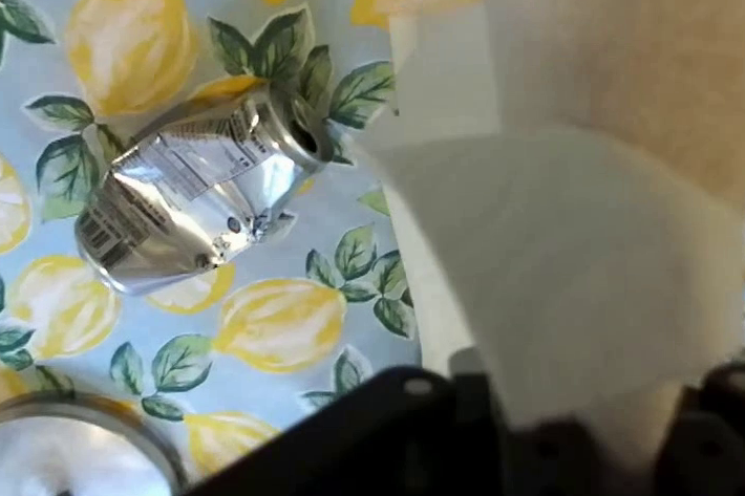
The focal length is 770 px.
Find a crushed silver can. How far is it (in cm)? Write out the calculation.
Pixel: (196, 191)
Endpoints: (79, 250), (319, 121)
Size in the image = sqrt((319 - 79)**2 + (250 - 121)**2) = 272 px
Real size ~ 15.1 cm
Depth = focal length * real size / size in the image = 770 * 15.1 / 272 = 42.7 cm
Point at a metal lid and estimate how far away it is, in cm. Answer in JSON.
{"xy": [59, 474], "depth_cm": 52.7}
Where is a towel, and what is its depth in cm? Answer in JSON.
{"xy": [557, 255], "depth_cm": 13.3}
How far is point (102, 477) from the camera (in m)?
0.530
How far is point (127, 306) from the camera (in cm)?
49.9
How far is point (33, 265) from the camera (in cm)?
48.7
